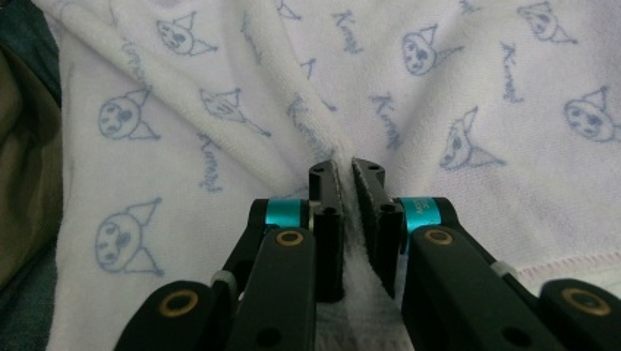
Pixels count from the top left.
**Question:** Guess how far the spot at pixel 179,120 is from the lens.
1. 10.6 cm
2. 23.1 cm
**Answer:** 1

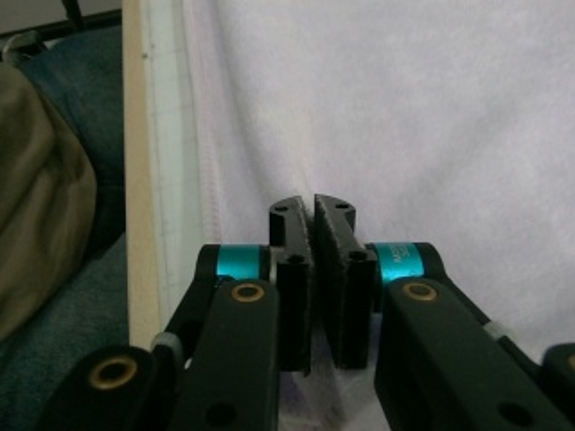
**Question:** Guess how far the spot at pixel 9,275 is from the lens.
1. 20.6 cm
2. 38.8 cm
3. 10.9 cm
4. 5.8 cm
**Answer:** 1

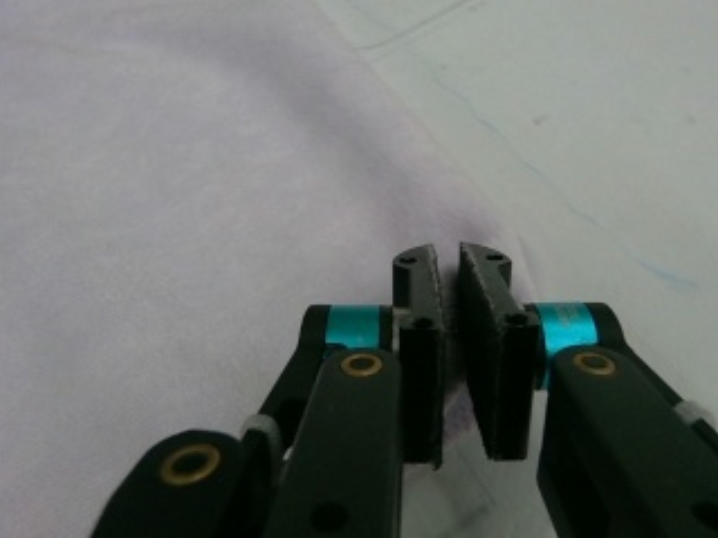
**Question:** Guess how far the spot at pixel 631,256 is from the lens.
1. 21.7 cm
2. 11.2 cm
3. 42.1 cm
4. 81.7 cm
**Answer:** 2

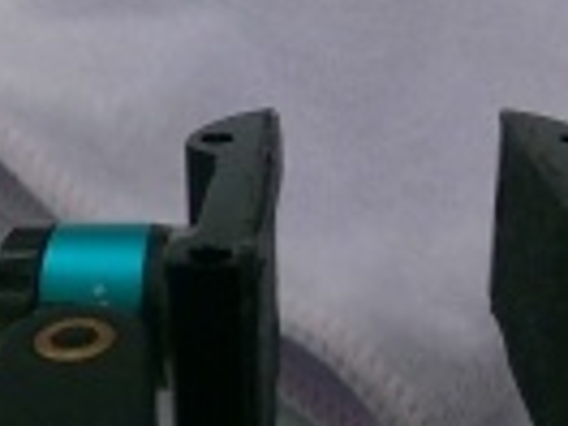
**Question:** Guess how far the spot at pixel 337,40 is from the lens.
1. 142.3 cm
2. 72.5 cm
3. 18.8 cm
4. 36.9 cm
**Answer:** 3

